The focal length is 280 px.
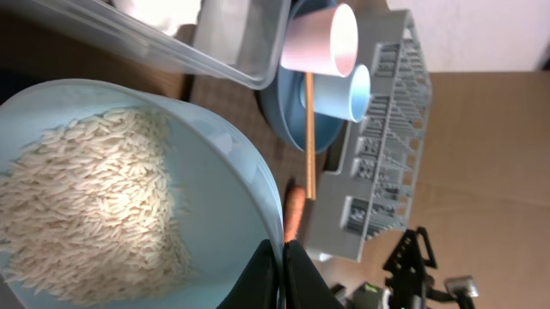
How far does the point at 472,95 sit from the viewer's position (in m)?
0.949

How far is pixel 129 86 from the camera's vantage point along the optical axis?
0.706ft

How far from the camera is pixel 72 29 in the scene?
0.554ft

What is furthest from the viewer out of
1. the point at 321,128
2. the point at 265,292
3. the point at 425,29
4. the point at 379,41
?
the point at 425,29

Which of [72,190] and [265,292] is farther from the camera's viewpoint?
[72,190]

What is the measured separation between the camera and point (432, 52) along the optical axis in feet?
2.844

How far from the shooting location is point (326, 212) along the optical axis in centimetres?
52.3

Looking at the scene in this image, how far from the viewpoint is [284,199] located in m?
0.431

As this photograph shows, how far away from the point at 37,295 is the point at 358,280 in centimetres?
94.6

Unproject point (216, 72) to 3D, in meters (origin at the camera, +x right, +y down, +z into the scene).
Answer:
(-0.037, -0.050, 0.171)

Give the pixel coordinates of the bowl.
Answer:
[233, 189]

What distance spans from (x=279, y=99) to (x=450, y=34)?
0.711 meters

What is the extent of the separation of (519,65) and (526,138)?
8.91 inches

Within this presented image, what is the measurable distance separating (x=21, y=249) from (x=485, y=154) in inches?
44.57

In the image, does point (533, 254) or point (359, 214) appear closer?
point (359, 214)

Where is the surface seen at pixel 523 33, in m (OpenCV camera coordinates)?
(0.620, -0.305, 0.696)

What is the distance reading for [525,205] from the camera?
852 millimetres

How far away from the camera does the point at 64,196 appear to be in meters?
0.113
